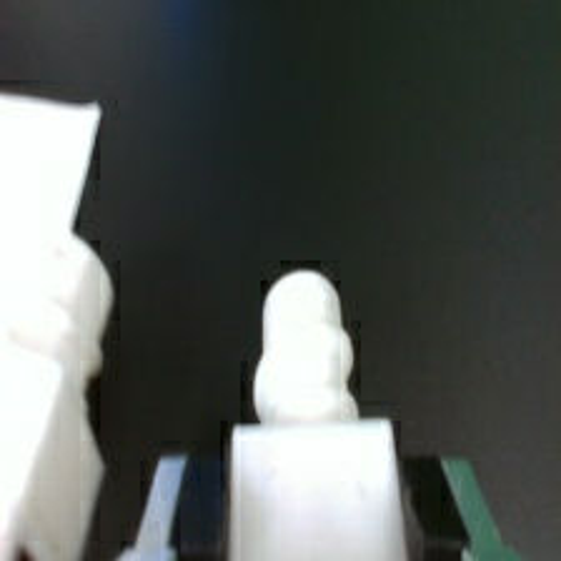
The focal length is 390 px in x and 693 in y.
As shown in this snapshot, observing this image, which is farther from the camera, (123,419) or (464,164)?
(464,164)

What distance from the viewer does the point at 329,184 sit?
16.4 cm

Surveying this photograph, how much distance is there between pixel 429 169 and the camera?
0.562 feet

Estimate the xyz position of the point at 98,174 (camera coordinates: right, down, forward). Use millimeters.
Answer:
(-73, -23, 157)

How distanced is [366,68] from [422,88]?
0.027m

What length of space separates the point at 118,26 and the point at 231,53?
0.056 m

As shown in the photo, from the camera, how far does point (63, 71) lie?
17.9 centimetres

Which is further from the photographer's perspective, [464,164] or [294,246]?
[464,164]

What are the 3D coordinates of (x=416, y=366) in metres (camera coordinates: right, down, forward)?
(0.045, 0.017, 0.135)

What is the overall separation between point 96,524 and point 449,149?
15.9cm

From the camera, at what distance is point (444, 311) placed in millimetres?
144

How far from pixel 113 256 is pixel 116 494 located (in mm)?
51

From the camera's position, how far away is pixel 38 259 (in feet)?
0.355

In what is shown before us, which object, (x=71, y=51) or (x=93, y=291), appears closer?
(x=93, y=291)

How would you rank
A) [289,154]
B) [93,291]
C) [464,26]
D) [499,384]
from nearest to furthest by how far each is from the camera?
[93,291] < [499,384] < [289,154] < [464,26]

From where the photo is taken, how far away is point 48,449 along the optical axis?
0.087m

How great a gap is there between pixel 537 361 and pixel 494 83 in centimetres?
9.4

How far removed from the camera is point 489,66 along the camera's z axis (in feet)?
0.670

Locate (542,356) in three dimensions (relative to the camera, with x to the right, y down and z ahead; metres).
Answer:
(0.091, 0.016, 0.140)

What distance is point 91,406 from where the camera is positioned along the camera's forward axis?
12.2 centimetres

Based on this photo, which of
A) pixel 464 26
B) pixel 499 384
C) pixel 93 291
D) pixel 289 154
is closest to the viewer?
pixel 93 291

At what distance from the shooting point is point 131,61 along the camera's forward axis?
7.31 inches

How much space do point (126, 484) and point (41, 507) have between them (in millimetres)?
29
